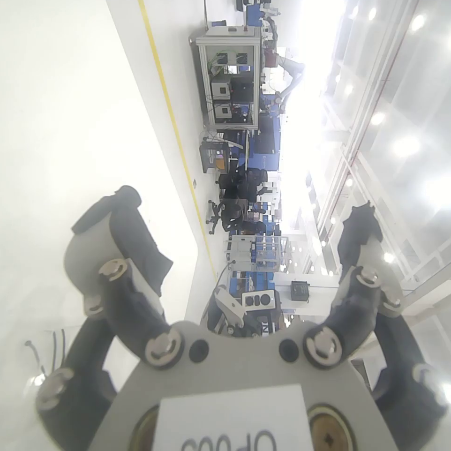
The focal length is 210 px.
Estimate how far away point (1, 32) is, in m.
0.21
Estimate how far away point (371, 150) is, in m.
5.42
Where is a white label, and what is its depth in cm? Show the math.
Position in the image: (264, 419)
Edges: (158, 417), (307, 417)
Span in the image = 307 - 158 = 149 px
Physical span ≈ 3.7 cm
Depth = focal length × physical span / span in the image = 210 × 3.7 / 149 = 5.2 cm
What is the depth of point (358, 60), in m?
5.59
